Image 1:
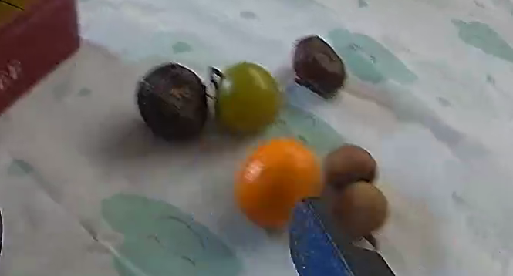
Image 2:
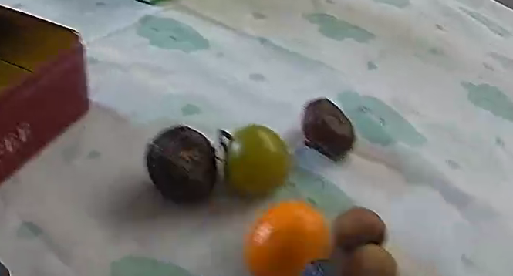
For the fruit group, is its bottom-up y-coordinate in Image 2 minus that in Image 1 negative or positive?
Negative
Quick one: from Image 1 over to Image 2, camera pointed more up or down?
Up
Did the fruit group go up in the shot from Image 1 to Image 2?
No
